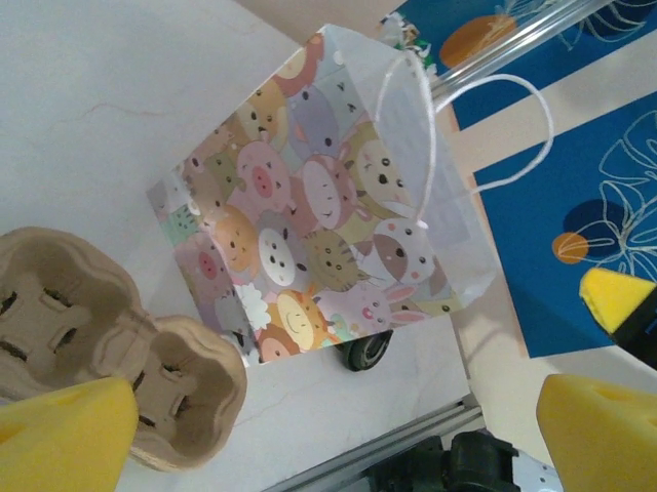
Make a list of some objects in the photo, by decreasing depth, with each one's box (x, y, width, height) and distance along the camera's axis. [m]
1. blue wall picture: [398, 0, 259, 129], 0.833 m
2. clear plastic tube: [431, 0, 182, 99], 0.816 m
3. blue wall picture: [475, 93, 182, 264], 0.761 m
4. black wheel: [342, 330, 50, 42], 0.538 m
5. animal print gift bag: [149, 26, 346, 337], 0.318 m
6. brown cardboard cup carrier: [0, 228, 246, 242], 0.304 m

